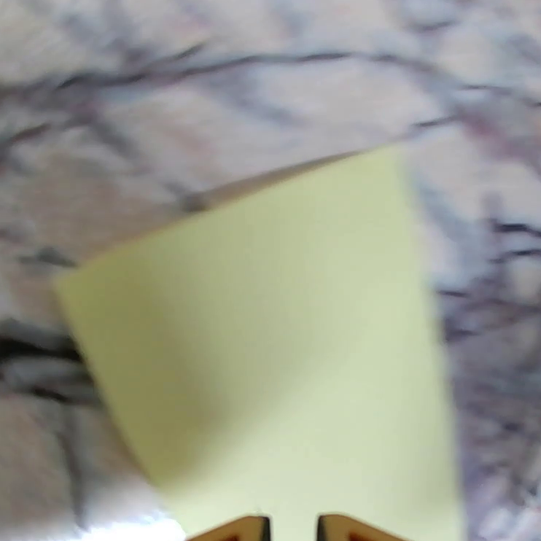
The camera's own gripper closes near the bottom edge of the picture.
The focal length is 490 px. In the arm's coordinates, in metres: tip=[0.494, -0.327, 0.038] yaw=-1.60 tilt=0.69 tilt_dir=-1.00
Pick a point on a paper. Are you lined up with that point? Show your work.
Paper: pixel (262, 348)
Going straight down, the gripper lands at: (213, 473)
Offset right in the image ≈ 0.014 m
Offset up in the image ≈ 0.029 m
Image right, in the arm's axes = (cos(yaw), sin(yaw)) = (cos(-1.60), sin(-1.60)) = (-0.029, -1.000)
Image up, in the arm's axes = (-sin(yaw), cos(yaw)) = (1.000, -0.029)
Move = offset right × image right + offset up × image up = 0.014 × (-0.029, -1.000) + 0.029 × (1.000, -0.029) = (0.029, -0.015) m
New position = tip + move = (0.494, -0.327) + (0.029, -0.015) = (0.523, -0.342) m
Length of the move = √(0.029² + (-0.015)²) = 0.033 m
Lined up (within 0.02 m)? 0.033 ≥ 0.02, so no
